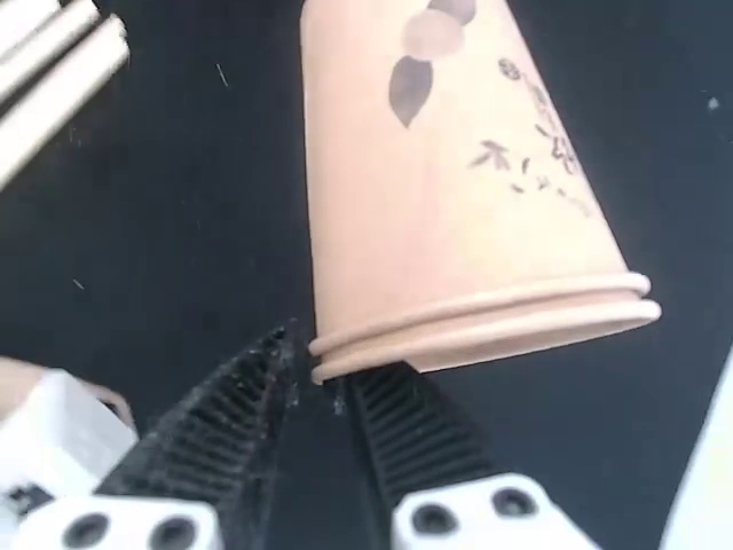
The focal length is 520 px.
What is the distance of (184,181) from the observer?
0.216 metres

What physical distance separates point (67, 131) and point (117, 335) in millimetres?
81

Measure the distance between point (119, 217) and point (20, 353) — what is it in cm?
6.3

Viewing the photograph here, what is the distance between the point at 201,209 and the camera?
220 millimetres

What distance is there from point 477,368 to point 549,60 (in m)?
0.180

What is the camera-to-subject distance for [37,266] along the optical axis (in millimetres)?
196

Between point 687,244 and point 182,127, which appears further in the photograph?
point 687,244

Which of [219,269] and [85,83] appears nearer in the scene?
[85,83]

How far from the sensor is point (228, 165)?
223 millimetres

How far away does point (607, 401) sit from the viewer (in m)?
0.356

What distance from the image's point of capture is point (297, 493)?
0.257 meters

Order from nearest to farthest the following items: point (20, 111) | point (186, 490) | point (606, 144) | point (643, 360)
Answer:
point (186, 490) < point (20, 111) < point (606, 144) < point (643, 360)

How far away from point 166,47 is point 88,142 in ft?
0.159

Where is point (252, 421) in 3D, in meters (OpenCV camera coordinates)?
(-0.020, 0.029, 0.097)

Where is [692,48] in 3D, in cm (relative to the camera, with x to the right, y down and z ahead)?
(22.3, -14.7, 34.9)

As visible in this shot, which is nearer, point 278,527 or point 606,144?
point 278,527

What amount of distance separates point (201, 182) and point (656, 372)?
341 millimetres

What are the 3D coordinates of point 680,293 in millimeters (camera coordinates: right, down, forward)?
(232, 19, 377)

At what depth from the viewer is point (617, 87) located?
322mm

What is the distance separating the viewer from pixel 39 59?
0.187m

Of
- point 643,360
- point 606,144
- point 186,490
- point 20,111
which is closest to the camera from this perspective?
point 186,490

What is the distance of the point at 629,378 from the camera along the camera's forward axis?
1.193 feet

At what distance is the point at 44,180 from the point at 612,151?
0.307 metres
